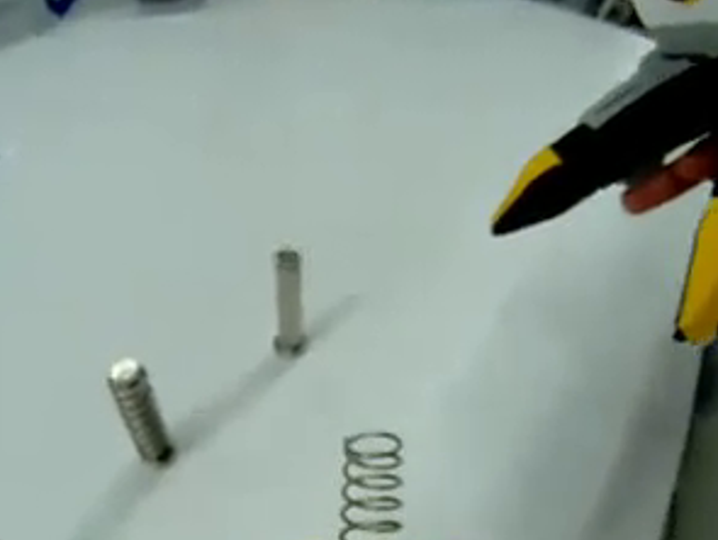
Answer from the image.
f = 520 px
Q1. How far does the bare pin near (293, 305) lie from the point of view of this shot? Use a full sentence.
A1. The camera is separated from the bare pin near (293, 305) by 23.9 cm.

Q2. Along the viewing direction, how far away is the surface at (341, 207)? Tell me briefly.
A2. The depth of the surface at (341, 207) is 36.6 cm.

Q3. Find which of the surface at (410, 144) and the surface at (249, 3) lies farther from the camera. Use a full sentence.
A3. Depth comparison of the surface at (410, 144) and the surface at (249, 3): the farther is the surface at (249, 3).

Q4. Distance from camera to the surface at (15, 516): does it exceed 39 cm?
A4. no

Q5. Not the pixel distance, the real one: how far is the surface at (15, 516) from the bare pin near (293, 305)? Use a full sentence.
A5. The bare pin near (293, 305) lies at a distance from the surface at (15, 516) of about 16.4 cm.

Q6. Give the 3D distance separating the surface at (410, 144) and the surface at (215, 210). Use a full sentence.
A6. As the crow flies, the surface at (410, 144) to the surface at (215, 210) is 19.3 cm.

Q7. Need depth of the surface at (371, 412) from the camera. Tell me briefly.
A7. The surface at (371, 412) sits 23.4 cm from the camera.

